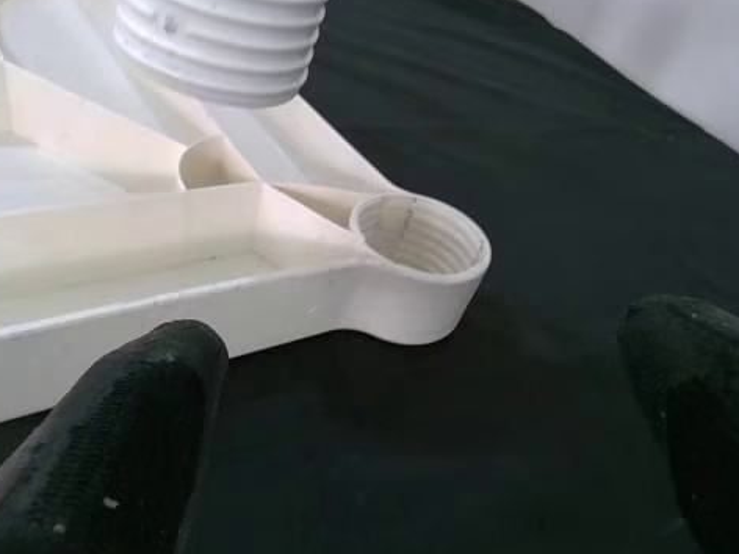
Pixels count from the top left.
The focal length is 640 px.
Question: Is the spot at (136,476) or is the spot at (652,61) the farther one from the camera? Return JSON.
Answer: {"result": "spot at (652,61)"}

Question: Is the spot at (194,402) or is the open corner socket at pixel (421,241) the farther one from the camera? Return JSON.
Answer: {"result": "open corner socket at pixel (421,241)"}

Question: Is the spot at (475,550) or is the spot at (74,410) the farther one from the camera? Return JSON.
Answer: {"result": "spot at (475,550)"}

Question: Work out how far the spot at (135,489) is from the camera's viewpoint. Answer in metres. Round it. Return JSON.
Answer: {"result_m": 0.07}

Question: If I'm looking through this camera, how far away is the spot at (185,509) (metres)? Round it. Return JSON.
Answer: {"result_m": 0.08}

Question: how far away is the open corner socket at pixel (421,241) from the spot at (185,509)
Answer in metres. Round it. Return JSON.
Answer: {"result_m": 0.22}

